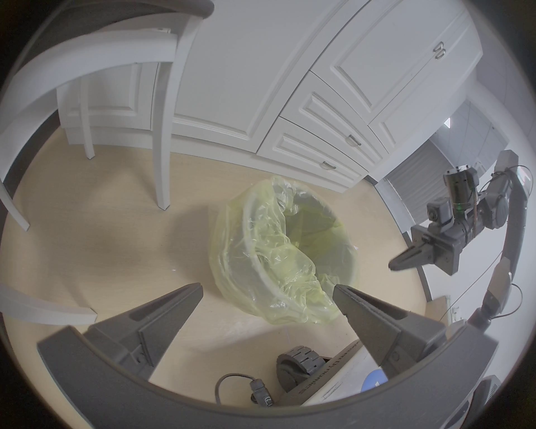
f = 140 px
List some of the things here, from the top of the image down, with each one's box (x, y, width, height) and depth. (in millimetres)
white cabinet: [281, 72, 106, 99]; 423 mm
white cabinet: [257, 117, 110, 70]; 551 mm

